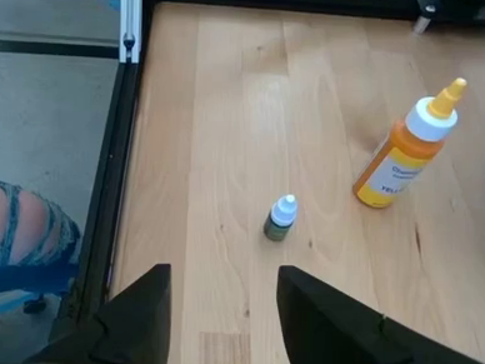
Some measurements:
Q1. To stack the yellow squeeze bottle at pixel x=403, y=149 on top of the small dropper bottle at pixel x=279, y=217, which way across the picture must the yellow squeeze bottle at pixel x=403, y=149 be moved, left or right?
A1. Left.

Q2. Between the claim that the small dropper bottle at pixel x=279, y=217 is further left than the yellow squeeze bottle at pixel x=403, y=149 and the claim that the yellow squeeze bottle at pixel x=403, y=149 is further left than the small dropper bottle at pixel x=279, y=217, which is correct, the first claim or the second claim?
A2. The first claim.

